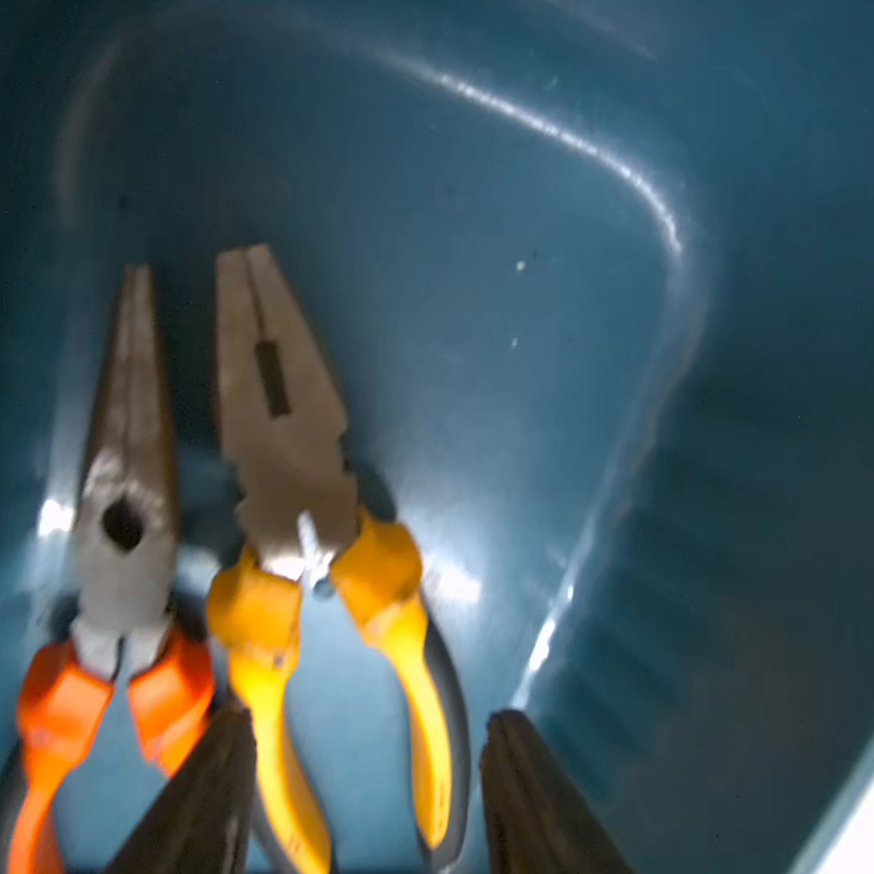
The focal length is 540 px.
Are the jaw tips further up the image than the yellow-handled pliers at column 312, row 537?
No.

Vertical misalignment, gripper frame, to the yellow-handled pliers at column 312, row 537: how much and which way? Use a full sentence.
Aligning the fingers with the yellow-handled pliers at column 312, row 537, as seen in the wrist camera, takes a vertical move of 2.0 cm up.

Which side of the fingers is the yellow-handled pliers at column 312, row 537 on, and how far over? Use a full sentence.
The side-to-side move that centers the gripper on the yellow-handled pliers at column 312, row 537 is 1.2 cm to the left.

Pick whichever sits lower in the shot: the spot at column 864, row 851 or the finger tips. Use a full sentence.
The spot at column 864, row 851 is lower in the shot.

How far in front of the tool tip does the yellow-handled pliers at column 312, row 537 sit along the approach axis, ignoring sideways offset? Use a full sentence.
The forward offset of the yellow-handled pliers at column 312, row 537 from the gripper's fingertips along the tool axis is 2.7 cm.

